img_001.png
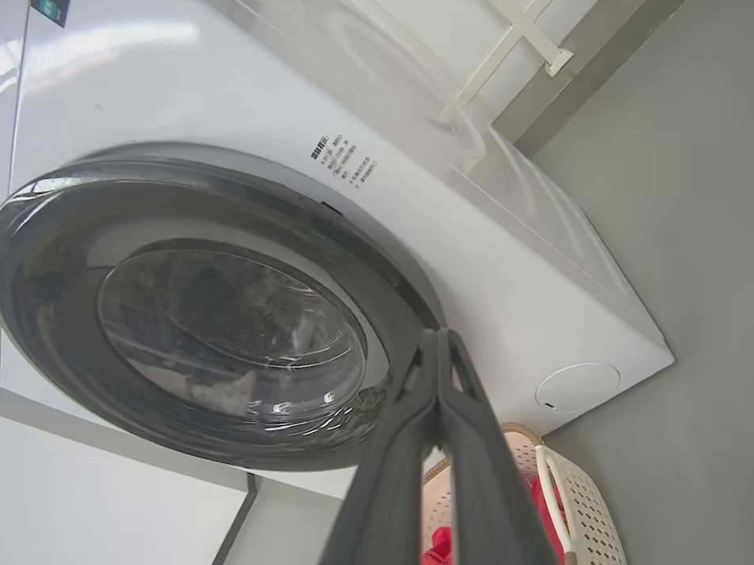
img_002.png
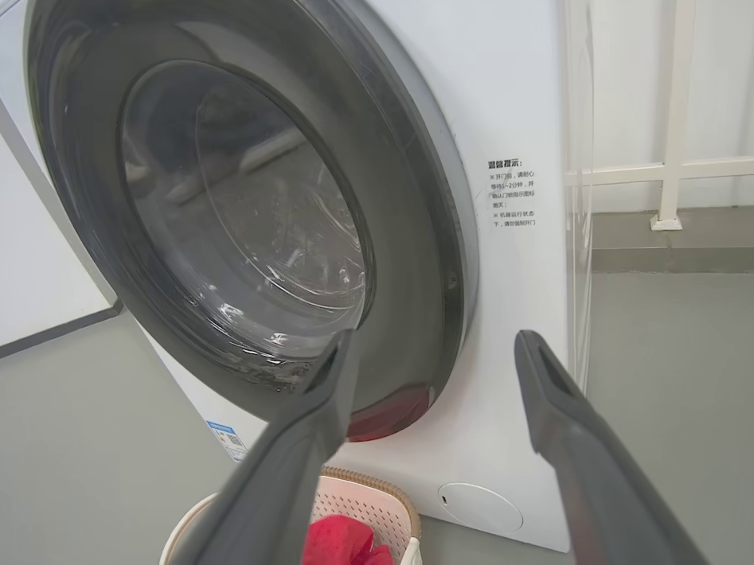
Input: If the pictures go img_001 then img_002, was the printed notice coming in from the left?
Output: yes
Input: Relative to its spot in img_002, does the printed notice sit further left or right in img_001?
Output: left
